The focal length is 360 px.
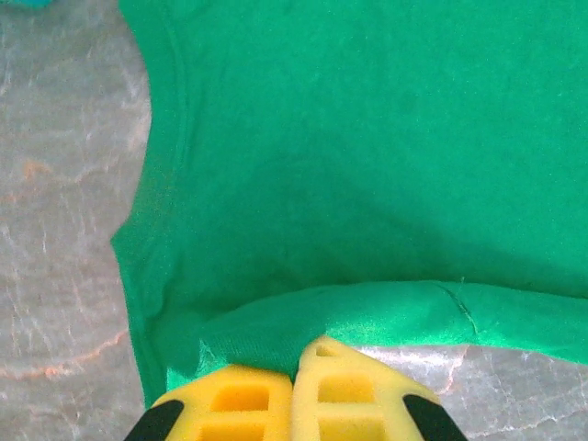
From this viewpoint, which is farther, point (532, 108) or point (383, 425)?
point (532, 108)

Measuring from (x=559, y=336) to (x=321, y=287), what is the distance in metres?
0.18

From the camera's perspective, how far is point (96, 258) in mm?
257

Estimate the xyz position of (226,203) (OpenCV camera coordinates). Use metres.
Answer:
(-0.044, -0.012, 0.251)

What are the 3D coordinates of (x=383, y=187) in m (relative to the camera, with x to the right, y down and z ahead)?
(0.066, -0.023, 0.252)

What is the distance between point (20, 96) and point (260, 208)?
178 mm

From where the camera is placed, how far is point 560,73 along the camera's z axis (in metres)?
0.25

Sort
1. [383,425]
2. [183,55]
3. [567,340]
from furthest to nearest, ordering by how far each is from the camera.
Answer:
[567,340] > [183,55] > [383,425]

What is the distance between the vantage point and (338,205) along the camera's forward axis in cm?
25.3

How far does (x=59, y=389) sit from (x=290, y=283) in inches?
7.56

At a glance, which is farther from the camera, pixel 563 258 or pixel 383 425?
pixel 563 258

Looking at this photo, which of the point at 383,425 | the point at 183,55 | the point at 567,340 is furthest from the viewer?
the point at 567,340

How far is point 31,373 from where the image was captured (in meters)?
0.27

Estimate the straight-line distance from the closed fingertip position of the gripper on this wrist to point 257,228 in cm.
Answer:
16.4

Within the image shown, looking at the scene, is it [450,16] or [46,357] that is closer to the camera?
[450,16]

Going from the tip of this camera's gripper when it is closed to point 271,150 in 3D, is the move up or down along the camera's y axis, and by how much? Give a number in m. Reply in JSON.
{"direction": "up", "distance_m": 0.083}

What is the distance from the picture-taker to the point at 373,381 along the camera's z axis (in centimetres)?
6.9

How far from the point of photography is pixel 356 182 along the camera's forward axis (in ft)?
0.82

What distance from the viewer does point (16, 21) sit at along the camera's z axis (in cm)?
23.5

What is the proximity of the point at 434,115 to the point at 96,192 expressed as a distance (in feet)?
0.79

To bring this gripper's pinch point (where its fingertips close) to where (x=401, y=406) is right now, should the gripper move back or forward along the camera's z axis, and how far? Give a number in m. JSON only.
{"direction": "back", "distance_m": 0.033}

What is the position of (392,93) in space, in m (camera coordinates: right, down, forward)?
(0.071, -0.088, 0.246)

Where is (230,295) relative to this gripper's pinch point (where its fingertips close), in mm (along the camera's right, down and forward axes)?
(-44, 18, 165)

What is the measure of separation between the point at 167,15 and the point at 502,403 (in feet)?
1.24

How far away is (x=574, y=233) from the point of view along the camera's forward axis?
260 millimetres

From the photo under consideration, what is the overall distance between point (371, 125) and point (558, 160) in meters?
0.14

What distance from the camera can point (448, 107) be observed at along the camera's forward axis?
0.25 m
